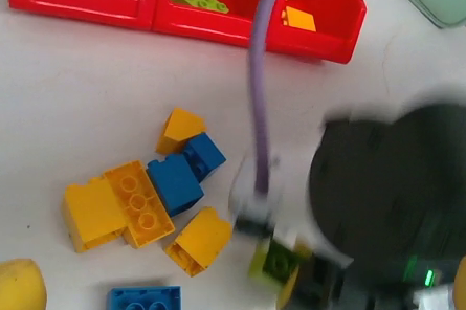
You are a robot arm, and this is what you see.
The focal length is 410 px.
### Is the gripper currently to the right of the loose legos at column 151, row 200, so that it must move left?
Yep

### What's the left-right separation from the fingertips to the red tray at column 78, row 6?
14.8 centimetres to the left

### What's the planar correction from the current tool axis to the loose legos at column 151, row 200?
7.2 centimetres to the left, 11.5 centimetres down

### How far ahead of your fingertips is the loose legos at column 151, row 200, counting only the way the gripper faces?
Around 18.9 centimetres

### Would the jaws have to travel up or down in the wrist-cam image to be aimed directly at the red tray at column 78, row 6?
Up

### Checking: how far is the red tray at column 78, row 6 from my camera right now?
Around 36.0 centimetres

